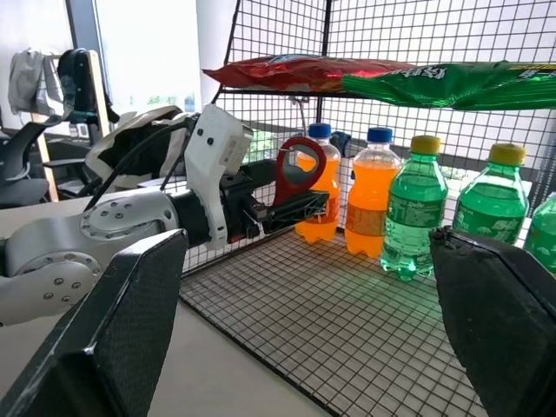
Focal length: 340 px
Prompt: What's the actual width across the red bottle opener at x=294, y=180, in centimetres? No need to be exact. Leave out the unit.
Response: 4

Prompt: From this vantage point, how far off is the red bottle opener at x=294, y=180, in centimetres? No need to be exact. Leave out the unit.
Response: 31

